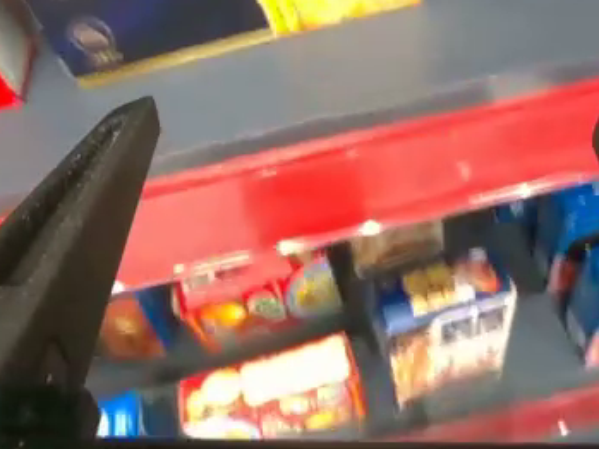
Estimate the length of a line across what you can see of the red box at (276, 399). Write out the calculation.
Physical size ≈ 14.7 cm
Edge pixels: (183, 427), (357, 375)
Size in the image = √((357 − 183)² + (427 − 375)²) = 182 px
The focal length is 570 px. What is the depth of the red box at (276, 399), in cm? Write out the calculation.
Depth = focal length × physical size / size in the image = 570 × 14.7 / 182 = 46.0 cm
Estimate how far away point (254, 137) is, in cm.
21.8
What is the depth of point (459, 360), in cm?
47.3
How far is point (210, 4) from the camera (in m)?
0.23
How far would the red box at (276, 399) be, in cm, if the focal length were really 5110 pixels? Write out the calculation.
Depth = focal length × physical size / size in the image = 5110 × 14.7 / 182 = 412.7 cm
